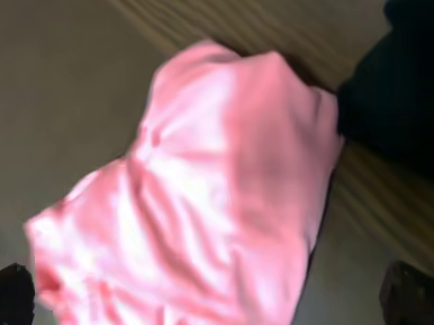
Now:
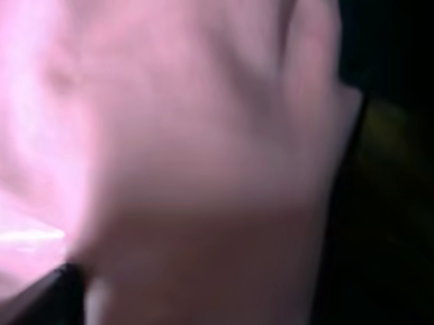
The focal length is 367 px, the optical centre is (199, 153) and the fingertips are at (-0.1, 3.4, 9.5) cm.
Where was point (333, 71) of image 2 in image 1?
[334, 130]
